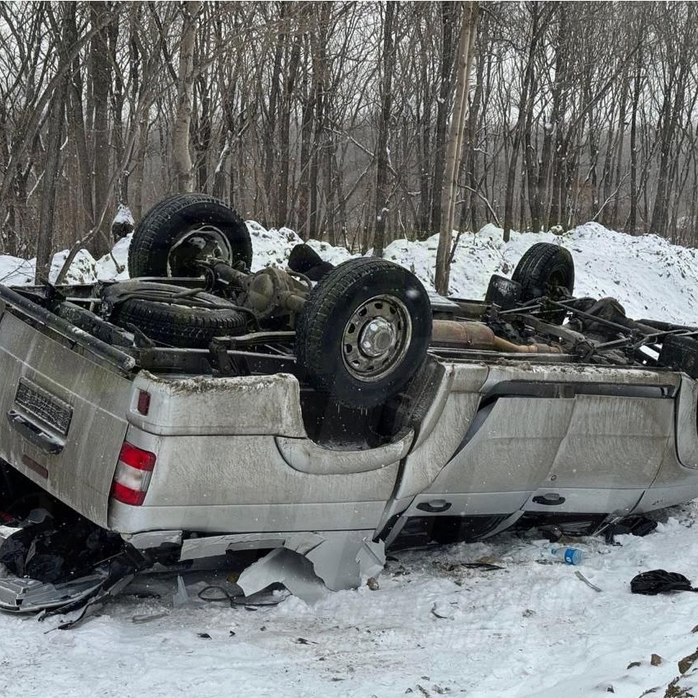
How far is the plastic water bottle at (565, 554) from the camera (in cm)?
442.2
